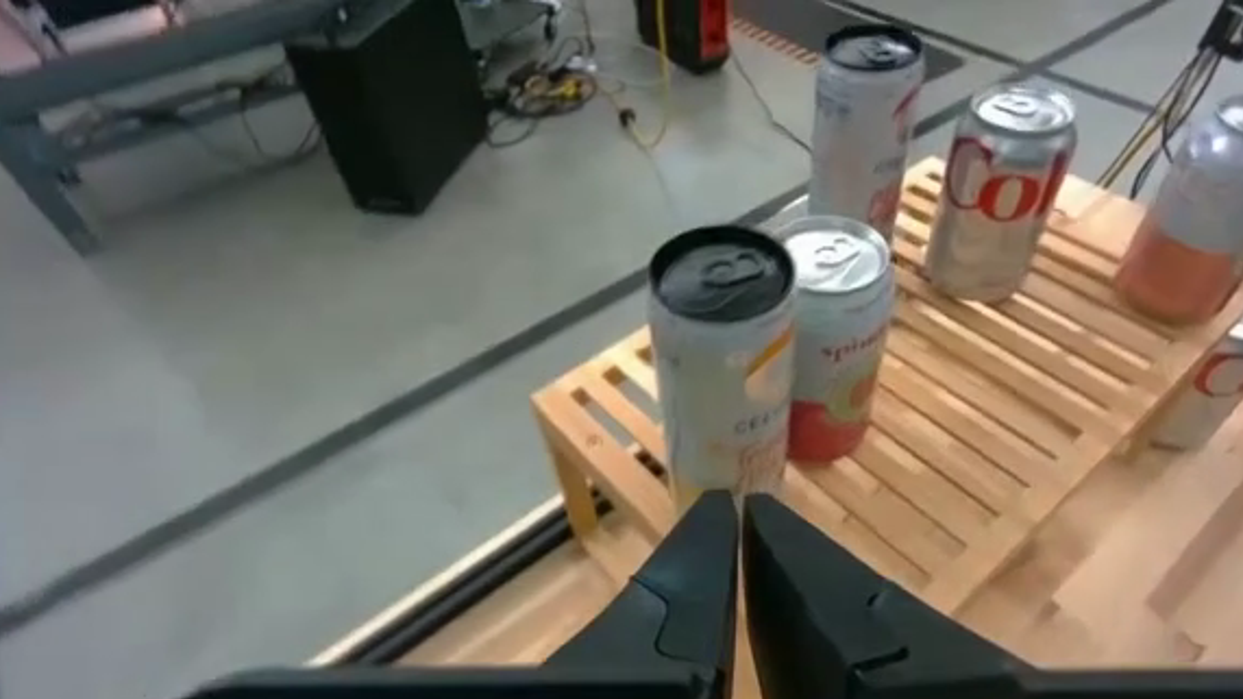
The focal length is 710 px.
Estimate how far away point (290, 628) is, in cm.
141.2
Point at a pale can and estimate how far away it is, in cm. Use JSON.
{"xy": [845, 273], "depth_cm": 30.6}
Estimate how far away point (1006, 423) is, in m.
0.398
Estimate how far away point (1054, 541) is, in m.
0.532
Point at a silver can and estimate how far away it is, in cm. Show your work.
Pixel: (874, 53)
Edges: (815, 119), (909, 137)
Span in the image = sqrt((909 - 815)^2 + (137 - 119)^2) = 96 px
Real span ≈ 5.4 cm
Depth = focal length * real span / span in the image = 710 * 5.4 / 96 = 39.9 cm
